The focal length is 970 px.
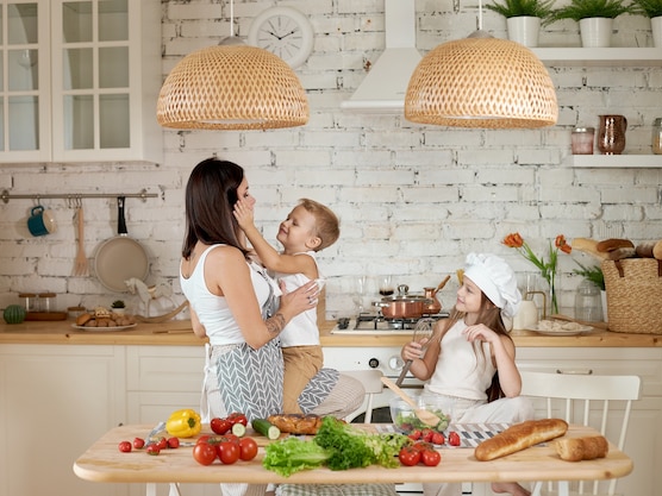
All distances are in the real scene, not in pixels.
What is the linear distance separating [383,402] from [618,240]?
4.16ft

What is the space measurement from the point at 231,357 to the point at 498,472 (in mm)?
1066

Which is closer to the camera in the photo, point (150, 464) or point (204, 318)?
point (150, 464)

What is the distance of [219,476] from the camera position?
2367mm

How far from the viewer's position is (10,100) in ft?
14.7

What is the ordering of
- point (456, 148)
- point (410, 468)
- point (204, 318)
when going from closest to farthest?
1. point (410, 468)
2. point (204, 318)
3. point (456, 148)

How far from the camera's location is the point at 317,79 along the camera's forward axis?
4699 millimetres

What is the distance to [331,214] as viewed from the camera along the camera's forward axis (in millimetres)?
3737

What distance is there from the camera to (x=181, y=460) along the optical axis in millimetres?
2477

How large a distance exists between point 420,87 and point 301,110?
0.37m

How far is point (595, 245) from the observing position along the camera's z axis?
14.2 ft

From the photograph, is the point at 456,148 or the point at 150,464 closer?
the point at 150,464

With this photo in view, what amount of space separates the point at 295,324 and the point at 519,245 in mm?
1532

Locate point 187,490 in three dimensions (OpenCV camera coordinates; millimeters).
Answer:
(-636, 1076, 4272)

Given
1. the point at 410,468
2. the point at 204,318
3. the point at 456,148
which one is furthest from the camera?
the point at 456,148

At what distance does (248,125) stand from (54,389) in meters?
1.72

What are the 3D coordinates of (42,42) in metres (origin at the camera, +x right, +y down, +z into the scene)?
(-1.34, -0.96, 4.46)

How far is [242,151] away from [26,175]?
1.11 m

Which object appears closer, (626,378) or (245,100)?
(245,100)

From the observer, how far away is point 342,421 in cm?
269

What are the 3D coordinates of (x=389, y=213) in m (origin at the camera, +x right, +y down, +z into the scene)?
(0.29, -0.17, 4.71)

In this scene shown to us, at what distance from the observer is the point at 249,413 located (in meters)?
3.08

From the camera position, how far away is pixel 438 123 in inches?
123
